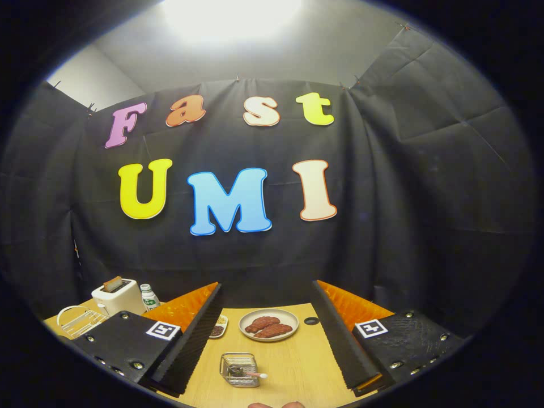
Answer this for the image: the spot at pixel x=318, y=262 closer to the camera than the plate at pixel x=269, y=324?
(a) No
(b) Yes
(a) No

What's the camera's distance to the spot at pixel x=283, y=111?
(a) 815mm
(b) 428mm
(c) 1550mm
(a) 815mm

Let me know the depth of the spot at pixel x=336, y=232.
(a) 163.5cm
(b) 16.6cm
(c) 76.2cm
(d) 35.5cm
(c) 76.2cm

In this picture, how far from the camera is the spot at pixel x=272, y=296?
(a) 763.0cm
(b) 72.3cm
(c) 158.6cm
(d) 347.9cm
(b) 72.3cm

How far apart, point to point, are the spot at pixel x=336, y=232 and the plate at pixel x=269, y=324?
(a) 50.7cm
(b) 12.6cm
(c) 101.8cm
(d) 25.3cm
(a) 50.7cm

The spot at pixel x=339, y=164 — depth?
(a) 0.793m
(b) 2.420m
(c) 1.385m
(a) 0.793m

